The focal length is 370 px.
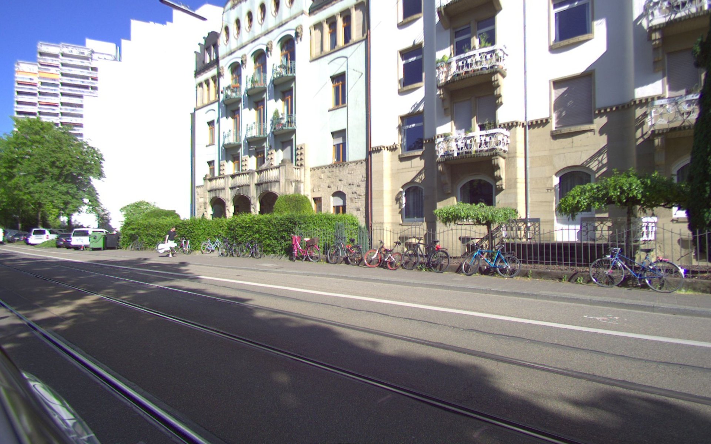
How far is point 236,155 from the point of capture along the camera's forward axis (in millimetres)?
29304

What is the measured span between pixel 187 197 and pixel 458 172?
30.9m

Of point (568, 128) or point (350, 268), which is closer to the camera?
point (350, 268)

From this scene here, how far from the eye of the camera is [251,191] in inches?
980

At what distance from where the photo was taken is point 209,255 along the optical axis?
2148 centimetres

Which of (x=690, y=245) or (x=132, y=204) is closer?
(x=690, y=245)

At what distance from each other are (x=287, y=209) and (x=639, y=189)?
44.7 feet

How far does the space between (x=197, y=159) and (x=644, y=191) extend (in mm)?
32618

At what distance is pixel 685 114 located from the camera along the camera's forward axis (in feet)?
40.4

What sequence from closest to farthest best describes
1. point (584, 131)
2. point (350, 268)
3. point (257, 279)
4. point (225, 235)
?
point (257, 279)
point (350, 268)
point (584, 131)
point (225, 235)

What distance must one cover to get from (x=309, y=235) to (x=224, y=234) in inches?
339

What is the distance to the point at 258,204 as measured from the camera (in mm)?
24809

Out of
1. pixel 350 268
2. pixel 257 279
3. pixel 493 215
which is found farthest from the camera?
pixel 350 268

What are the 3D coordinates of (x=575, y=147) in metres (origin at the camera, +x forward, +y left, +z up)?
(14.70, -8.95, 2.85)

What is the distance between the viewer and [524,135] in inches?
624

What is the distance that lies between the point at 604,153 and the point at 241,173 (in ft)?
67.0

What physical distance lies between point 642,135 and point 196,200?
31.9 meters

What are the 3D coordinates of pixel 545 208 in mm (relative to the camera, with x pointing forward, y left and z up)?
(15350, -8131, 486)

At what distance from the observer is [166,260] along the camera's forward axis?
761 inches

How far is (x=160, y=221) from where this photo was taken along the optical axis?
2552 cm

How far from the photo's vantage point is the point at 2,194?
5290 cm

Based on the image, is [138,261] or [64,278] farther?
[138,261]

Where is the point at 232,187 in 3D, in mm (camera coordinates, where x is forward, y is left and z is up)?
(26096, 8274, 2255)
